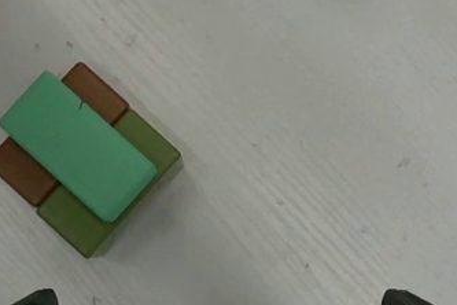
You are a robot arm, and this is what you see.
If grasping right here misses the brown block at pixel [17, 169], was the gripper too far to the right or left in the camera view?
Answer: right
The brown block at pixel [17, 169] would end up on which side, right or left, if the picture were turned through 180°?
Answer: right
Sorting the image centre and the olive block at pixel [81, 230] by x descending, which comes first, the object or the centre?
Answer: the centre
